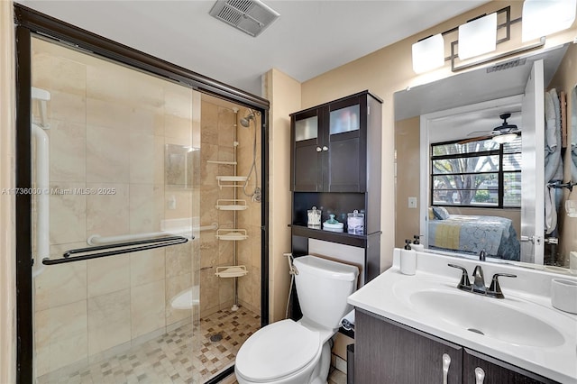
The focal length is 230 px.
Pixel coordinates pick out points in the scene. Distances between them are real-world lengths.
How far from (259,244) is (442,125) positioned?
168cm

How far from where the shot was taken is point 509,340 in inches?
35.5

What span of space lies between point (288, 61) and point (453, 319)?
185 centimetres

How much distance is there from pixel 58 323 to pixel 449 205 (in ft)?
7.68

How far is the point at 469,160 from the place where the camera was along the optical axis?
121 cm

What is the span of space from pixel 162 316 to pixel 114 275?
0.47 metres

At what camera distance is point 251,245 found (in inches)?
92.8

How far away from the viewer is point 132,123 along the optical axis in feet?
4.87

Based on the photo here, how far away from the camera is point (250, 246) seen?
93.9 inches

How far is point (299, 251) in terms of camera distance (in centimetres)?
188

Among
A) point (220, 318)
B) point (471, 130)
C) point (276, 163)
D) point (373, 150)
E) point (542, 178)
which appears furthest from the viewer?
point (220, 318)

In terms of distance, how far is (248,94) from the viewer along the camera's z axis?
168cm

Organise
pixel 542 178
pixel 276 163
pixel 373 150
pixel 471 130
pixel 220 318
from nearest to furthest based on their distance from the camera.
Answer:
pixel 542 178
pixel 471 130
pixel 373 150
pixel 276 163
pixel 220 318

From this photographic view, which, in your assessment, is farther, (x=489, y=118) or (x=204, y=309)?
(x=204, y=309)

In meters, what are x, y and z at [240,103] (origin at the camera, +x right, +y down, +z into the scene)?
(-0.36, -0.66, 1.70)

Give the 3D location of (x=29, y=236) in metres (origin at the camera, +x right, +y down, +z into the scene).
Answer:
(-1.06, 0.18, 0.93)

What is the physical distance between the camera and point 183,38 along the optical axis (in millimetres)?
1440

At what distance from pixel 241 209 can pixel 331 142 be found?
1.18 meters

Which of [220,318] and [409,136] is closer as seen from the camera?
[409,136]

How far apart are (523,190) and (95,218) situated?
2294 millimetres

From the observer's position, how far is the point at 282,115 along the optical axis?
190 centimetres

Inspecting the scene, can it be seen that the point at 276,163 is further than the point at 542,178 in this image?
Yes

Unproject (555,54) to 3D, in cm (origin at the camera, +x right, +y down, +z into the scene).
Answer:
(119, -61, 102)
